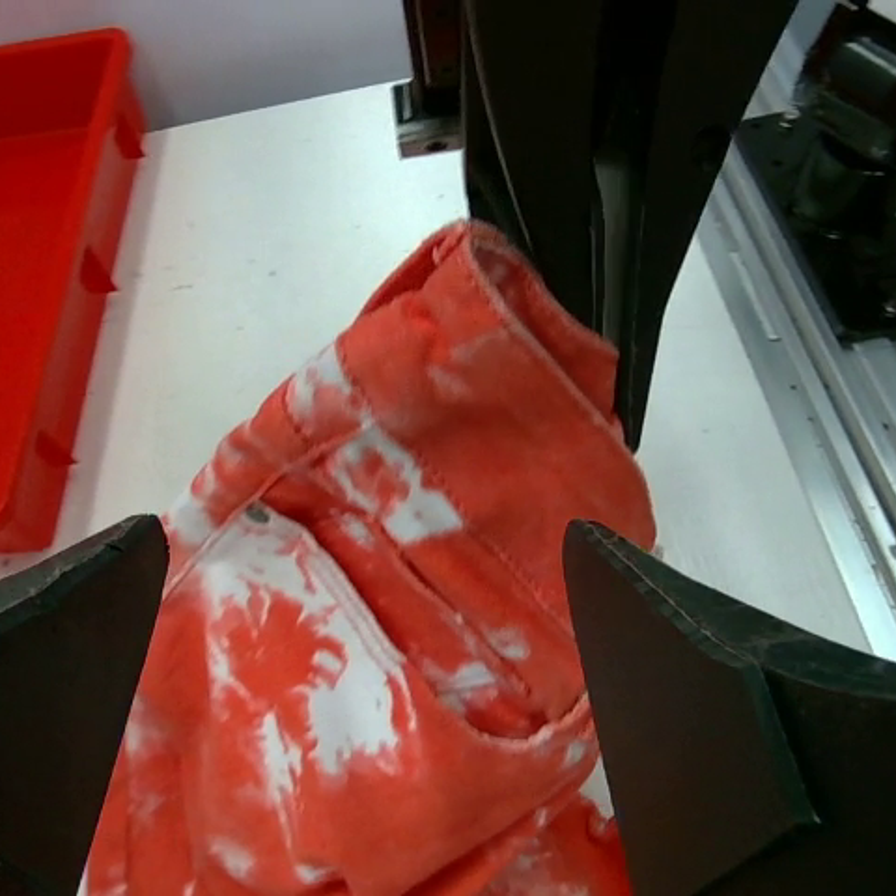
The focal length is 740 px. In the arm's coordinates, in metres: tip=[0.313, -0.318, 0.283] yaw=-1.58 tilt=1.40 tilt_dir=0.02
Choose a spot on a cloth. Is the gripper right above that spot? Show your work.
Cloth: pixel (361, 719)
Going straight down, the gripper lands at: (405, 624)
Offset right in the image ≈ -0.019 m
Offset up in the image ≈ -0.019 m
Image right, in the arm's axes = (cos(yaw), sin(yaw)) = (cos(-1.58), sin(-1.58)) = (-0.009, -1.000)
Image up, in the arm's axes = (-sin(yaw), cos(yaw)) = (1.000, -0.009)
Move = offset right × image right + offset up × image up = -0.019 × (-0.009, -1.000) + (-0.019) × (1.000, -0.009) = (-0.019, 0.019) m
New position = tip + move = (0.313, -0.318) + (-0.019, 0.019) = (0.294, -0.299) m
Length of the move = √((-0.019)² + 0.019²) = 0.027 m
Lined up (within 0.02 m)? 0.027 ≥ 0.02, so no
